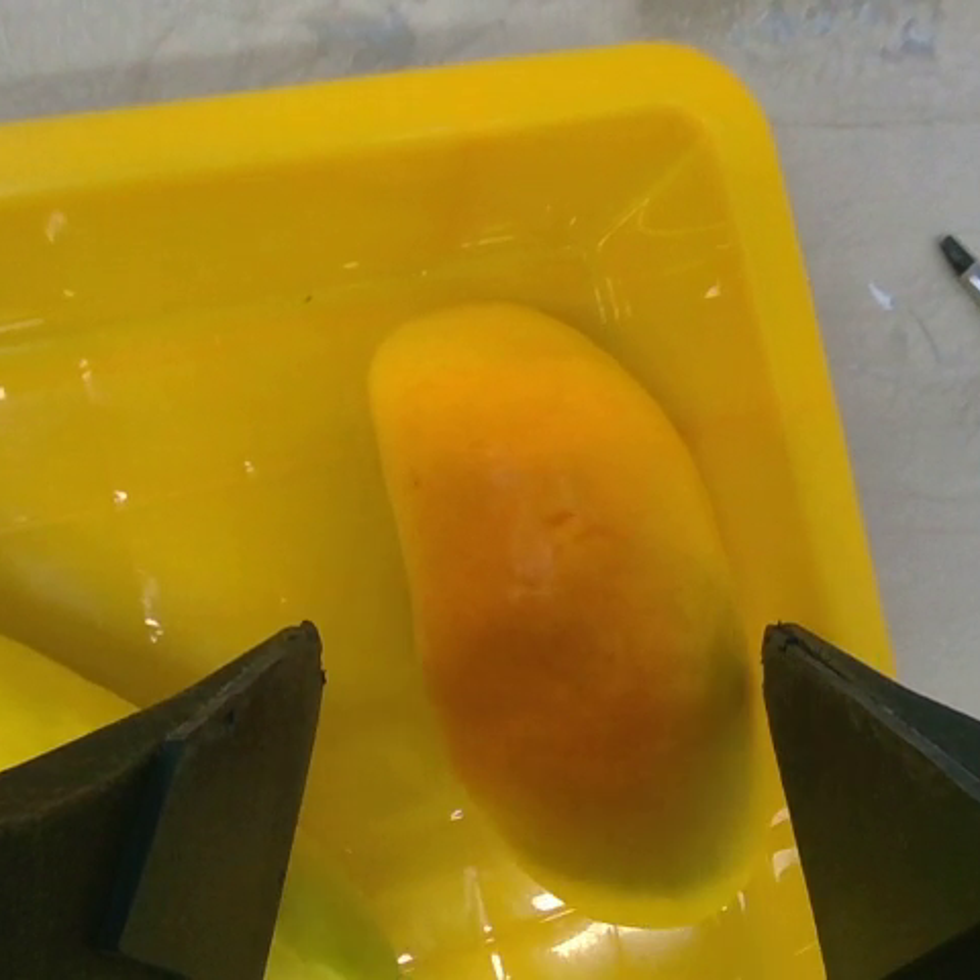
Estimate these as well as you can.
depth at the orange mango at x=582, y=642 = 5.5 inches
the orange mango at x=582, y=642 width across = 2.1 inches
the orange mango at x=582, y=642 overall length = 4.3 inches
